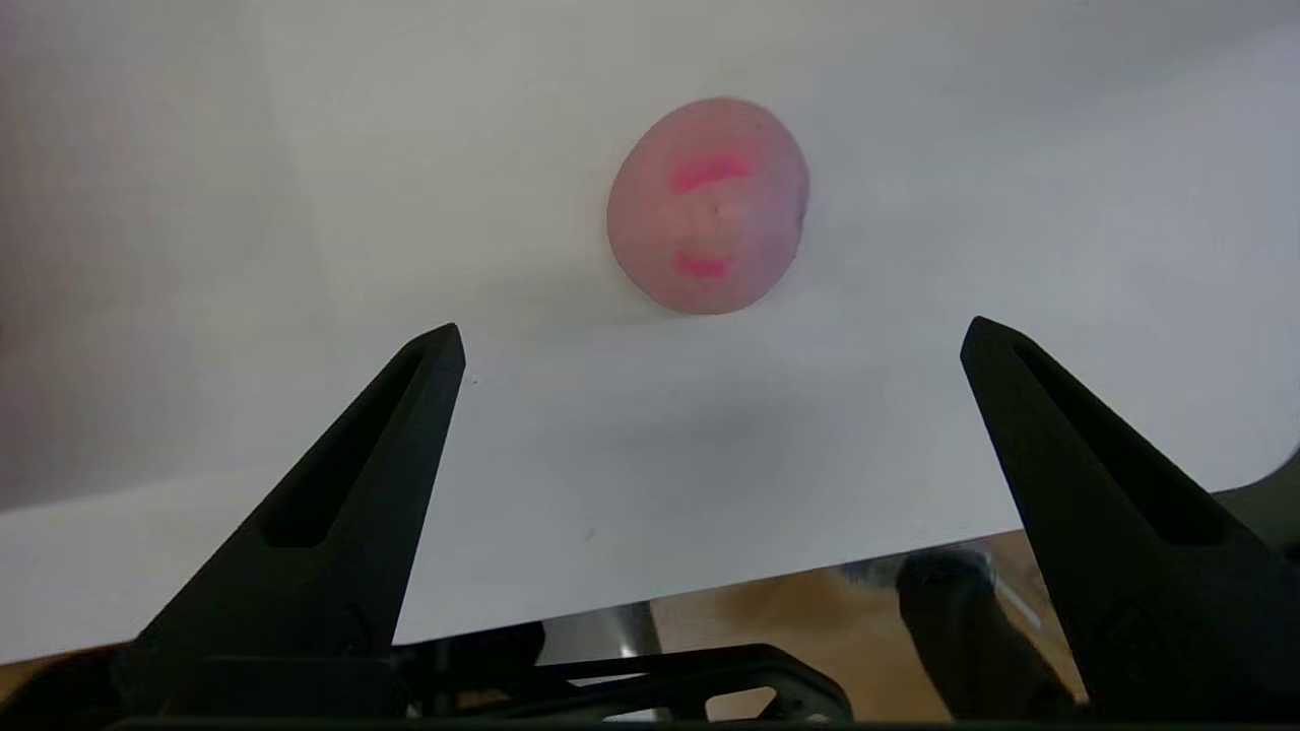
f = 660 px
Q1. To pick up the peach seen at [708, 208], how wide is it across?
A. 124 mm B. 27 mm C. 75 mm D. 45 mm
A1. C

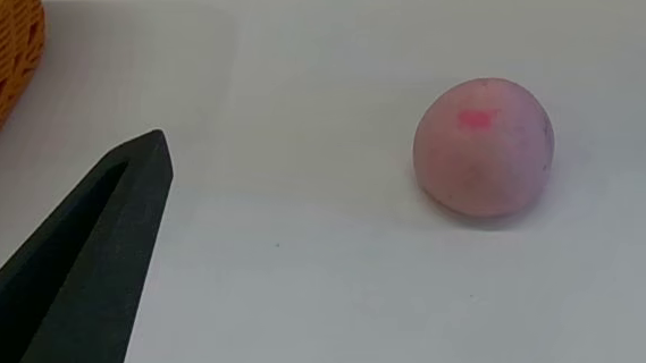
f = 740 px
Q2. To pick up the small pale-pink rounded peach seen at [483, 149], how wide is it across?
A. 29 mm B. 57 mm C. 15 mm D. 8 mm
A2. B

